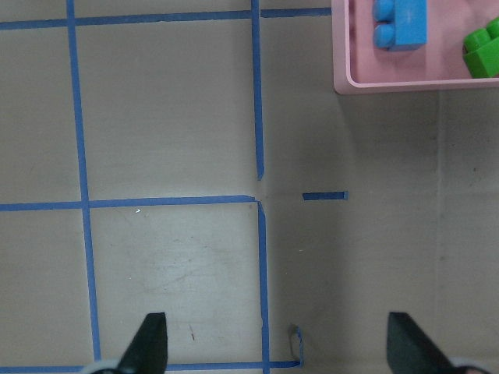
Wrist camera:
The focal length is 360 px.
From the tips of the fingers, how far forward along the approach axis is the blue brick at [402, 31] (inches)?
11.8
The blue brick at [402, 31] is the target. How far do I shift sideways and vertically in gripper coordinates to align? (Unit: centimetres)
right by 16.6, up by 21.3
